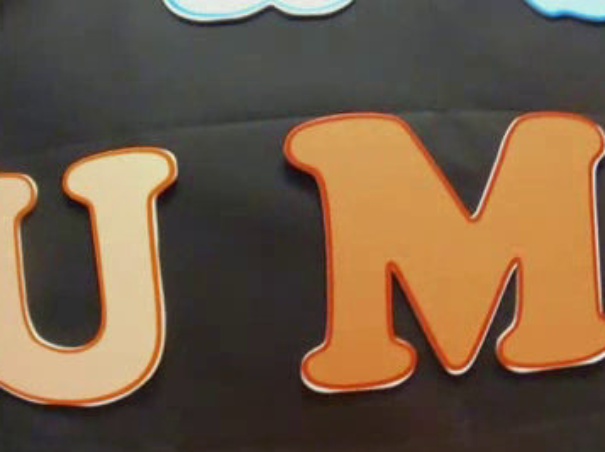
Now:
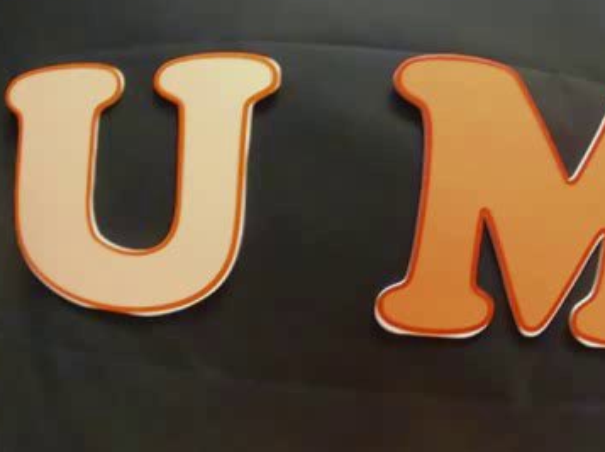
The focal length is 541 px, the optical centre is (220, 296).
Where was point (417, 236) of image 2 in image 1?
[330, 299]
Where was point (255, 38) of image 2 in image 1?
[151, 126]
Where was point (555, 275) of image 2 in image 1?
[472, 311]
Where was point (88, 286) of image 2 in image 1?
[38, 385]
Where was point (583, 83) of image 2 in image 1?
[474, 115]
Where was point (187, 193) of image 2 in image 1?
[109, 289]
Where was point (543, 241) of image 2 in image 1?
[454, 282]
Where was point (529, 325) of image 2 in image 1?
[455, 364]
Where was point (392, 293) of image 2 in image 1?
[315, 356]
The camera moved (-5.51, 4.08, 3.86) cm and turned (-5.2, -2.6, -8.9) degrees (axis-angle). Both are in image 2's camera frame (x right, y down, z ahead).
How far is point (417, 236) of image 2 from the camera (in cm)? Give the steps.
Match in image 1: (330, 299)
Lens distortion: too large to triangulate
Estimated depth ≈ 51.7 cm
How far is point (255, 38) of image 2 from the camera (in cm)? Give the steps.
Match in image 1: (151, 126)
Lens distortion: too large to triangulate
Estimated depth ≈ 53.9 cm
